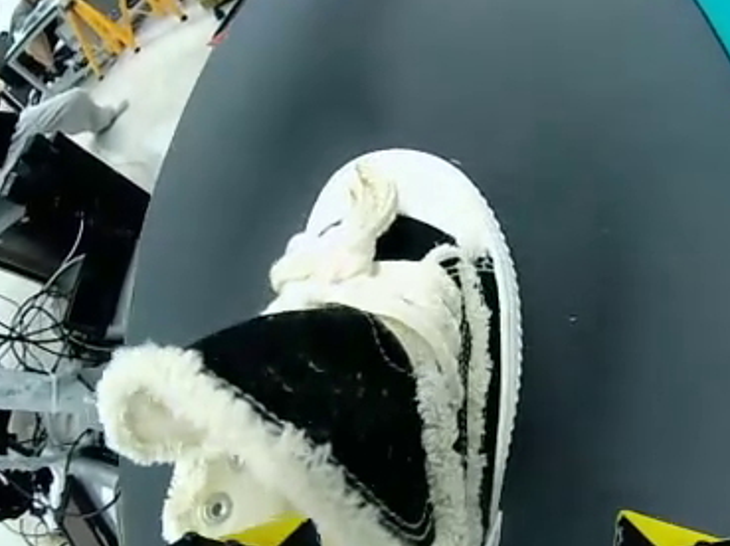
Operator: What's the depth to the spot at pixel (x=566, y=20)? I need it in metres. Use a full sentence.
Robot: From the viewpoint of this photo, the spot at pixel (x=566, y=20) is 0.249 metres away.
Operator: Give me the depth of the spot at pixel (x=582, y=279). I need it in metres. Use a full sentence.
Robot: The distance between the lens and the spot at pixel (x=582, y=279) is 0.183 metres.
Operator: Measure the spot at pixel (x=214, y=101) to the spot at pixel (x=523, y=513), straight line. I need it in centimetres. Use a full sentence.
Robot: The estimated distance from the spot at pixel (x=523, y=513) to the spot at pixel (x=214, y=101) is 36.1 centimetres.
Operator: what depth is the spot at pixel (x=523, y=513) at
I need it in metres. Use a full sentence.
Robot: Measured from the camera, the spot at pixel (x=523, y=513) is 0.155 metres away.
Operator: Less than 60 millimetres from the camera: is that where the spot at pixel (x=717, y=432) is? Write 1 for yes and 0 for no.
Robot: 0
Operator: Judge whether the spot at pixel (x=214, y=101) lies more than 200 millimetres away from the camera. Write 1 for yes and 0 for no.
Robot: 1
